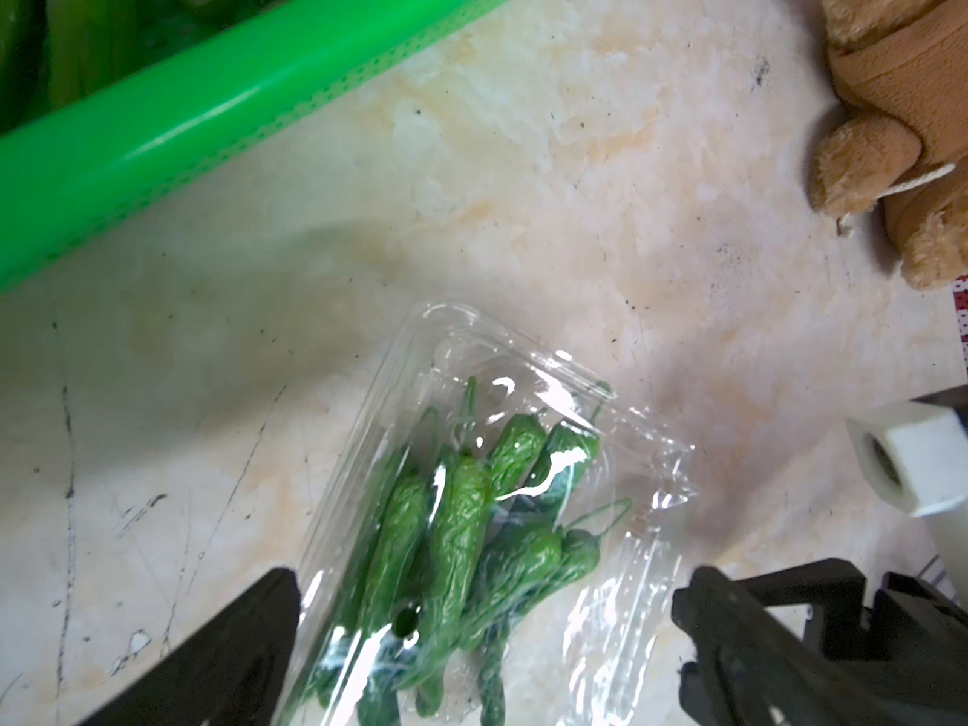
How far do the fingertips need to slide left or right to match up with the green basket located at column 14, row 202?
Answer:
Left 3.0 in.
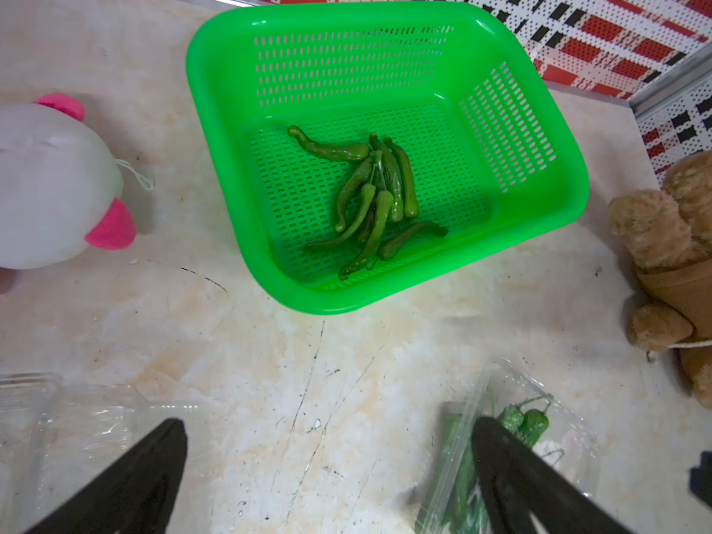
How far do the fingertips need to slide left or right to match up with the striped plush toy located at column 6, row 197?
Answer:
Left 8.4 in.
